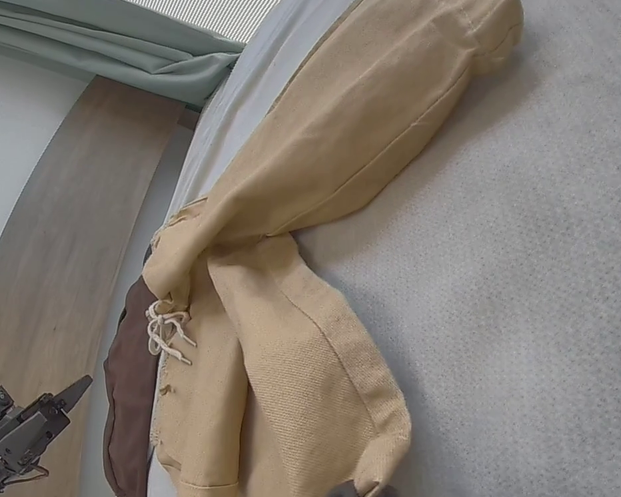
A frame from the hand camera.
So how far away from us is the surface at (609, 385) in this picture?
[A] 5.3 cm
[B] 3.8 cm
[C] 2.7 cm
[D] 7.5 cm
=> [A]
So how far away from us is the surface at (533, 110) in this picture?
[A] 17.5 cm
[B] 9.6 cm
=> [B]
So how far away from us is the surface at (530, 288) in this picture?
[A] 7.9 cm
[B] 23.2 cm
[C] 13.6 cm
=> [A]
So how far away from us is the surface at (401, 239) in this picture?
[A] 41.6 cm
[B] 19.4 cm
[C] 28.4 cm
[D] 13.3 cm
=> [D]
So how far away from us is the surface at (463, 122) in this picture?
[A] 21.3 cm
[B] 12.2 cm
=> [B]
